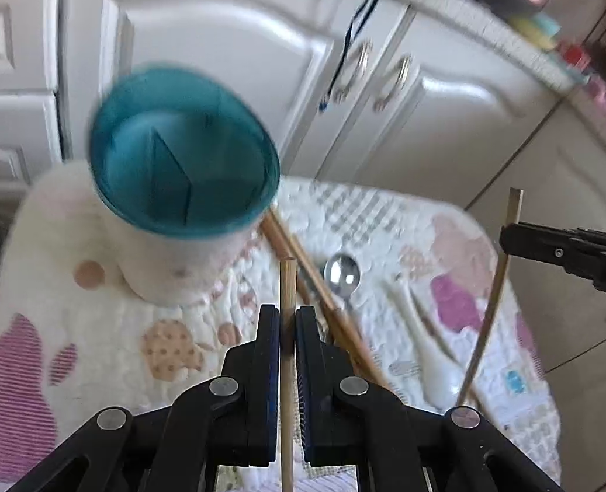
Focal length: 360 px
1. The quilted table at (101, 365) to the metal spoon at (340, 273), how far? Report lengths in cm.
~22.3 centimeters
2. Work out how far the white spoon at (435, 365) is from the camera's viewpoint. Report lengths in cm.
~33.4 centimeters
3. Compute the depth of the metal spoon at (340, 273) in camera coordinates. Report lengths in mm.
~338 millimeters
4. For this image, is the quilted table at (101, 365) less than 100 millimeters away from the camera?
No
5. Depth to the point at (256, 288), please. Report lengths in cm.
~31.3 centimeters
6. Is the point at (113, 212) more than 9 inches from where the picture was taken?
No
